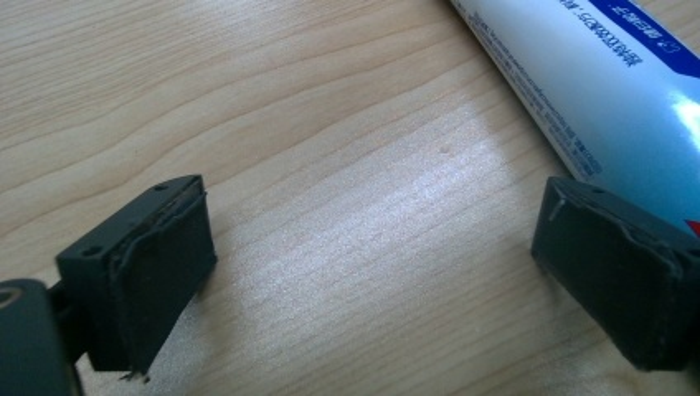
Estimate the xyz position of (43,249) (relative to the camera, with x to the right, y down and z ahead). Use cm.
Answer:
(-8.6, 1.5, 10.0)

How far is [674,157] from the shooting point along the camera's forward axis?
3.09 inches

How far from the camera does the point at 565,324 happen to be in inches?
3.72

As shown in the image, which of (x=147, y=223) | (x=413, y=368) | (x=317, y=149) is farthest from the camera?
(x=317, y=149)

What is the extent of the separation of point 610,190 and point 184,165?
116 mm

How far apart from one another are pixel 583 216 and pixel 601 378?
0.048m

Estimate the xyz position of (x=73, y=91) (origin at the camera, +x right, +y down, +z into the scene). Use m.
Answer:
(-0.094, -0.036, 0.121)

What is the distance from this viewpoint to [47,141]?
0.113 metres

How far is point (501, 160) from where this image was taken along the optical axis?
0.113 metres

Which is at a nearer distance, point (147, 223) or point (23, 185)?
point (147, 223)

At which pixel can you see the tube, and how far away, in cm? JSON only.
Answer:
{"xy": [601, 89], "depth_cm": 8.9}

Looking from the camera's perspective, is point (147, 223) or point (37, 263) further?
point (37, 263)

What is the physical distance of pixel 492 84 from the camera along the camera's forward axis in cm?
12.5

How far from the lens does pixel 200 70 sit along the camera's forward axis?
125 mm

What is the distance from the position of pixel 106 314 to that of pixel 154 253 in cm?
1.3

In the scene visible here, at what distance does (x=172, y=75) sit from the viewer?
0.124 m

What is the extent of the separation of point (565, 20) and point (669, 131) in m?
0.041

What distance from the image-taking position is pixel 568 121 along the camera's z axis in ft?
0.318
